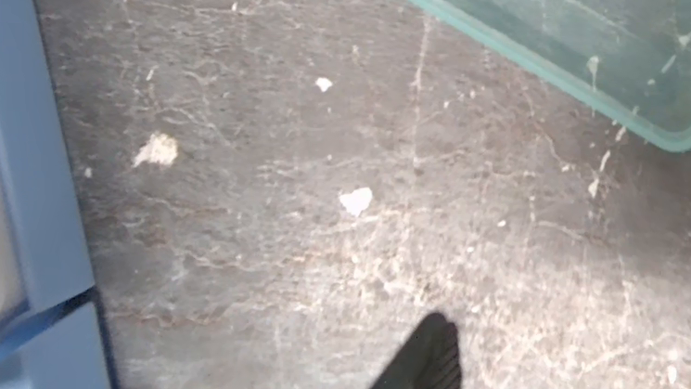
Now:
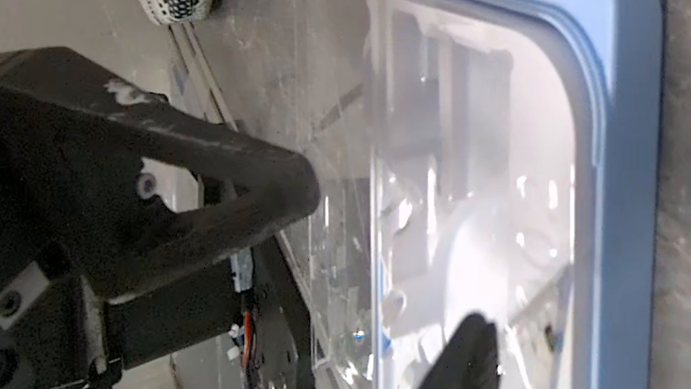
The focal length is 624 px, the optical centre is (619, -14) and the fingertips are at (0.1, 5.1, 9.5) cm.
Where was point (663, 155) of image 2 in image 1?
[223, 189]
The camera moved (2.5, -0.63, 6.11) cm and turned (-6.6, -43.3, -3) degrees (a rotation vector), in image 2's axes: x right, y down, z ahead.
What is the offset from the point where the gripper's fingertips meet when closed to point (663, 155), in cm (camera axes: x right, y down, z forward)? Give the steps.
Match in image 1: (223, 189)
Lens distortion: small
With the camera's turn undone = (223, 189) rotated by (6.6, 43.3, 3) degrees = (736, 81)
Disparity in y = 81 - 155 = -74 px
Pixels from centre = 81 - (-14) = 95 px
Depth = (focal length * move down - pixels from centre * move ahead) / disparity = (624 * (-0.63) - 95 * 6.11) / (-74) = (-393.12 - 580.45) / (-74) = -973.57 / (-74) = 13.2 cm
Right of the camera ~ 0.9 cm
Down from the camera ~ 3.3 cm
From the fingertips = (right, down, depth) - fingertips = (0.9, 3.3, 13.2) - (0.1, 5.1, 9.5) = (0.8, -1.8, 3.7) cm
Between the fingers? no
